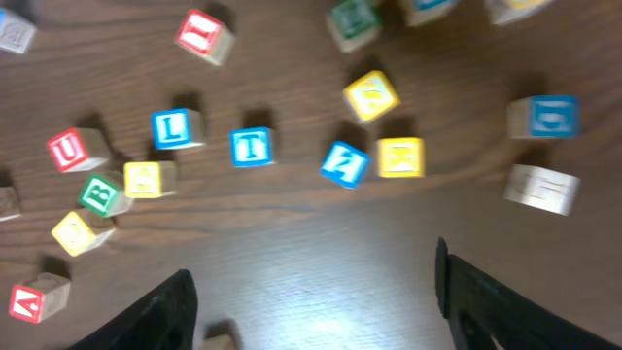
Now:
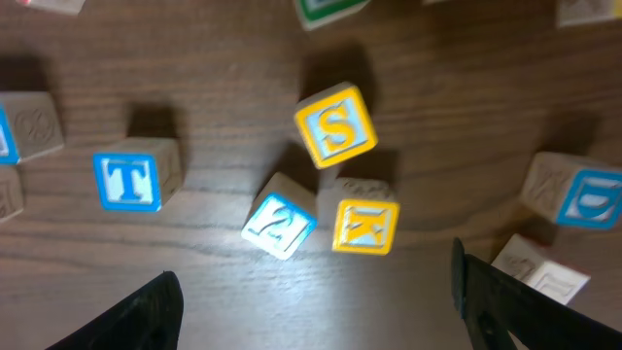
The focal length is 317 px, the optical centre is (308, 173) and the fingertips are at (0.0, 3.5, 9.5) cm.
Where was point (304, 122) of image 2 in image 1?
[350, 95]
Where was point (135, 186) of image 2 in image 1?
[254, 149]
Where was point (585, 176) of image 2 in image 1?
[536, 101]
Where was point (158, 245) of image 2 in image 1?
[262, 208]
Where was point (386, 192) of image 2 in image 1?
[411, 136]
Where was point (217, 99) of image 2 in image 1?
[295, 101]
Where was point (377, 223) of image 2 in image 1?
[408, 153]
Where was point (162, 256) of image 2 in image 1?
[264, 216]
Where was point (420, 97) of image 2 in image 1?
[420, 81]
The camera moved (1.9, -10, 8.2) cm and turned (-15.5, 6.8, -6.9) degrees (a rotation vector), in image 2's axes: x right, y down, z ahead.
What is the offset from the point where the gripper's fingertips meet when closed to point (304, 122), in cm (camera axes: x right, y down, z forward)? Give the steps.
Same point in image 1: (350, 95)
Lens distortion: small
Without the rotation = (350, 95) rotated by (15.5, -6.8, 6.9) degrees = (330, 1)
Shift in y = 1 − 122 = -121 px
Pixels from centre = 1 − 173 = -172 px
Depth = (focal length × move down − pixels from centre × move ahead) / shift = (317 × (-10) − (-172) × 8.2) / (-121) = (-3170 − (-1410.4)) / (-121) = -1759.6 / (-121) = 14.5 cm
Right of the camera = (x − centre x) × depth / focal length = (304 − 308) × 14.5 / 317 = -0.2 cm
Down from the camera = (y − centre y) × depth / focal length = (122 − 173) × 14.5 / 317 = -2.3 cm
Offset = (right, down, depth) − fingertips = (-0.2, -2.3, 14.5) − (0.0, 3.5, 9.5) = (-0.2, -5.8, 5.0) cm
Is that point where the fingertips would close? no
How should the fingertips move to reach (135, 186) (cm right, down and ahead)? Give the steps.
Same point in image 1: (254, 149)
Lens distortion: small
Without the rotation = (254, 149) rotated by (15.5, -6.8, 6.9) degrees = (218, 47)
Shift in y = 47 − 186 = -139 px
Pixels from centre = 47 − 173 = -126 px
Depth = (focal length × move down − pixels from centre × move ahead) / shift = (317 × (-10) − (-126) × 8.2) / (-139) = (-3170 − (-1033.2)) / (-139) = -2136.8 / (-139) = 15.4 cm
Right of the camera = (x − centre x) × depth / focal length = (135 − 308) × 15.4 / 317 = -8.4 cm
Down from the camera = (y − centre y) × depth / focal length = (186 − 173) × 15.4 / 317 = 0.6 cm
Offset = (right, down, depth) − fingertips = (-8.4, 0.6, 15.4) − (0.0, 3.5, 9.5) = (-8.4, -2.9, 5.9) cm
Is that point where the fingertips would close? no
